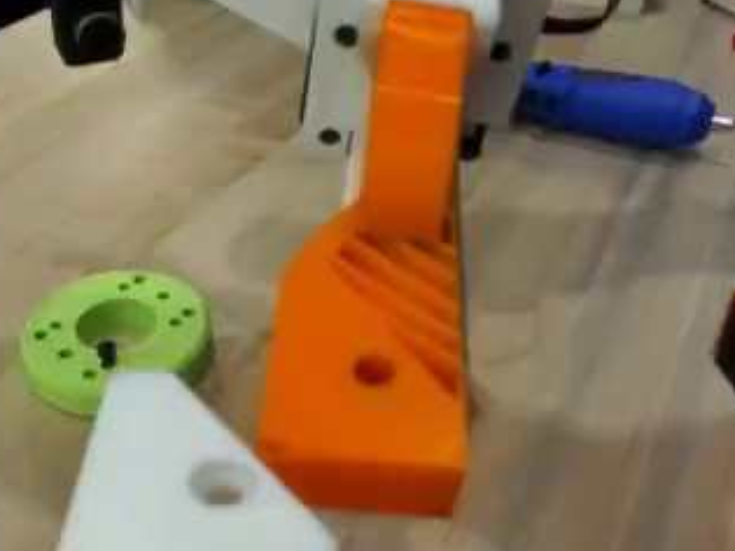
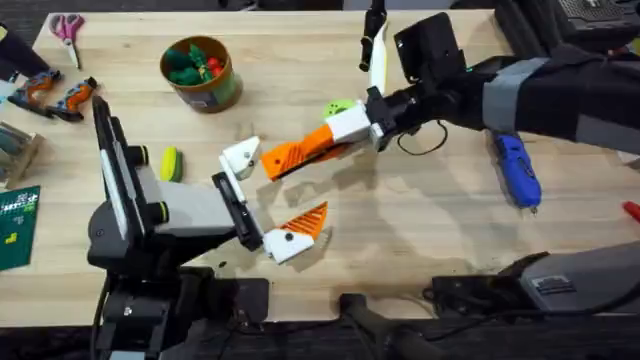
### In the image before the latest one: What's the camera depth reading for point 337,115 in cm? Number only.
28.4

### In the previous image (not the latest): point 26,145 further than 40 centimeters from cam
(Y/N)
Y

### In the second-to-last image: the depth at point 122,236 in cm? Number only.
48.8

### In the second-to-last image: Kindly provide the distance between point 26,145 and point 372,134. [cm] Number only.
44.4

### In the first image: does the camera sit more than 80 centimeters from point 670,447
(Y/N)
N

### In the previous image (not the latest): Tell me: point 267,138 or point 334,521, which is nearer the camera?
point 334,521

